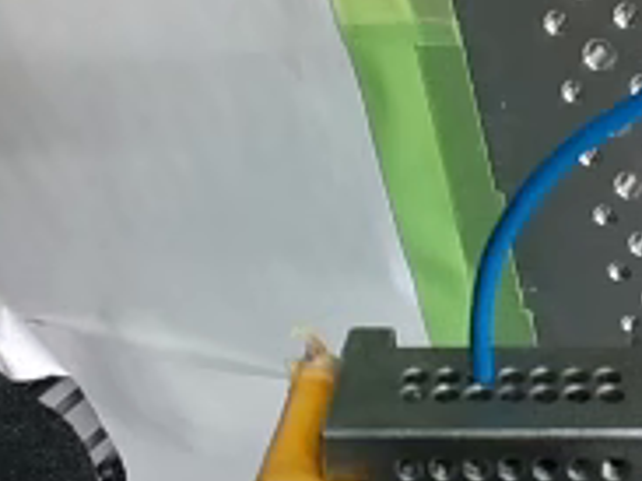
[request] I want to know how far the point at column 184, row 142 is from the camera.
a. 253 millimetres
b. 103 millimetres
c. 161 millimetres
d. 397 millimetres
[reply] d
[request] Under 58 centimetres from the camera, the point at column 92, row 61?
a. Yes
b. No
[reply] a
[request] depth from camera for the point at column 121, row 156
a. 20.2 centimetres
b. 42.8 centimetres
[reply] b
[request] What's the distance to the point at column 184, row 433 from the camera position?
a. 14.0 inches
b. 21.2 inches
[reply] b
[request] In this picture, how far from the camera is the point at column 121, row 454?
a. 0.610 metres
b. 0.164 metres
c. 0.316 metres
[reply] a
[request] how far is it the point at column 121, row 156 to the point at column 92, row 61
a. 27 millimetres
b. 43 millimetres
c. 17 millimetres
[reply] b
